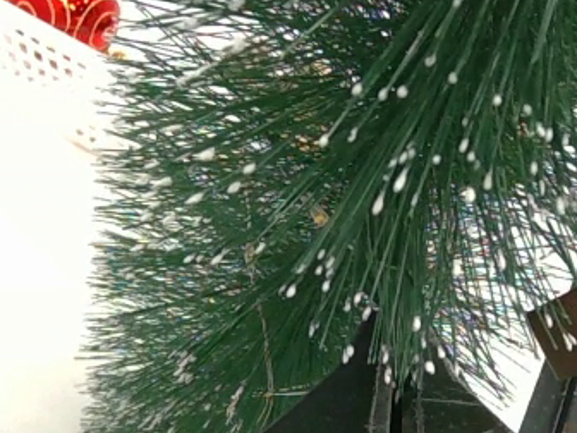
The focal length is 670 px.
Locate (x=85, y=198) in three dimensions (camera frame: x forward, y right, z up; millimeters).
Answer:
(459, -129, 11)

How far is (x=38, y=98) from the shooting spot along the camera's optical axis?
507mm

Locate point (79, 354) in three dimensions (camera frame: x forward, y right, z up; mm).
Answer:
(376, -110, -74)

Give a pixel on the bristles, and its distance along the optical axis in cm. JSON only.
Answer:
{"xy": [399, 384], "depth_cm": 10.1}

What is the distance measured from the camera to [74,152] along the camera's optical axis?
1.600ft

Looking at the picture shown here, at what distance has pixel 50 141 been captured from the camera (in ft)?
1.602

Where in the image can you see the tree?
[409, 95]

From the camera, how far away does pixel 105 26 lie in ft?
1.691

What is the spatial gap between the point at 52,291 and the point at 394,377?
0.332 meters

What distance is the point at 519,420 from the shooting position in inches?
16.47

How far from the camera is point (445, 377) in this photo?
102 millimetres

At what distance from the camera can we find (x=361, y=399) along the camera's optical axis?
9.4cm

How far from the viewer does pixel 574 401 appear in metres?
0.438
